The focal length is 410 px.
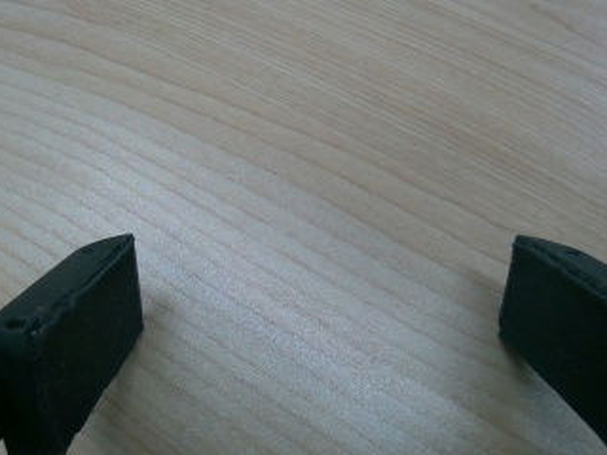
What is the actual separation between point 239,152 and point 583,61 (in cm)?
12.2

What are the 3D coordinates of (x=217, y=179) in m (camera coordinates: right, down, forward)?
(-0.025, -0.014, 0.118)

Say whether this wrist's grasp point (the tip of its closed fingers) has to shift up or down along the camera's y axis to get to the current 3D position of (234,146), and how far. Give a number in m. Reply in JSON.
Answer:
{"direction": "up", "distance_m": 0.031}

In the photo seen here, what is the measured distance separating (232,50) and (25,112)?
71mm

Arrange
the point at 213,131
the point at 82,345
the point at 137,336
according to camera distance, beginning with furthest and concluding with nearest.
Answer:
the point at 213,131
the point at 137,336
the point at 82,345

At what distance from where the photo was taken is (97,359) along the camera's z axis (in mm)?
69

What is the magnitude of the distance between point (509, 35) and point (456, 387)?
12.5 cm

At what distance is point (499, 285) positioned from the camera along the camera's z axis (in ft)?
0.348

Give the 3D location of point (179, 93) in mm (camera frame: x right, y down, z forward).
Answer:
(-41, -44, 132)

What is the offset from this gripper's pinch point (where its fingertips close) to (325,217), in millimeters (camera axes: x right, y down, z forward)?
(2, -9, 1)

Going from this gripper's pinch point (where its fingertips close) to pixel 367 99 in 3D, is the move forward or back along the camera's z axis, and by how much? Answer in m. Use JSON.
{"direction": "forward", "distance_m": 0.021}

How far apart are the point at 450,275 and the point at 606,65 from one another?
3.97 inches

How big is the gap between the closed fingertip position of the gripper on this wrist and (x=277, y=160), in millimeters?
30

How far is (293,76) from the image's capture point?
138 millimetres

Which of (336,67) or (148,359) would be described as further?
(336,67)

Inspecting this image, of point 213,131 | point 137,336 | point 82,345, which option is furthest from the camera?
point 213,131

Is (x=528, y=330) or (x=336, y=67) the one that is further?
(x=336, y=67)

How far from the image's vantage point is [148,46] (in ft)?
0.467

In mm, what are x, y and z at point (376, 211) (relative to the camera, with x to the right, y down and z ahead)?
(20, -4, 115)

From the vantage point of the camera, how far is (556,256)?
75mm

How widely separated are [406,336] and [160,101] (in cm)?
10.2

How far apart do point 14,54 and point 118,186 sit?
73mm

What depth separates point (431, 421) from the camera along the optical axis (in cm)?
9.1

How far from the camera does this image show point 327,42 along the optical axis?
146 mm

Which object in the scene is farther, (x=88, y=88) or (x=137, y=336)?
(x=88, y=88)

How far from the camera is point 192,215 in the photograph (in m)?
0.112

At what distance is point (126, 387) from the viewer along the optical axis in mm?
92
